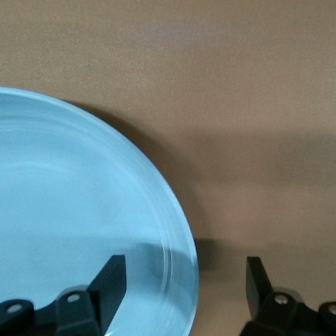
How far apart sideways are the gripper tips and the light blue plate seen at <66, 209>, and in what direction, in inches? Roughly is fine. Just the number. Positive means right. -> -3
